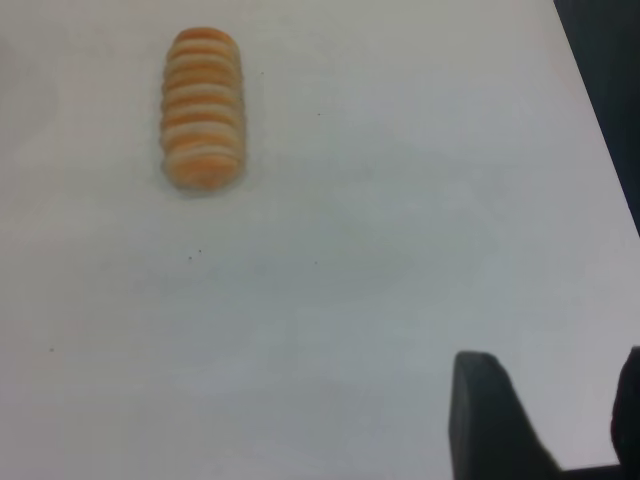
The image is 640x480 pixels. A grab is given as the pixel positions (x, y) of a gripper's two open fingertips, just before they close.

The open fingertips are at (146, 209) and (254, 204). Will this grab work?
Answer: No

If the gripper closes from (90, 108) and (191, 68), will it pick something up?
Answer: No

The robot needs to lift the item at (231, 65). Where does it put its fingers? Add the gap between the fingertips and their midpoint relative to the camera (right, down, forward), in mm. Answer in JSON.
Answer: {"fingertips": [[151, 115], [256, 112]], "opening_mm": 84, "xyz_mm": [-90, -107, 497]}

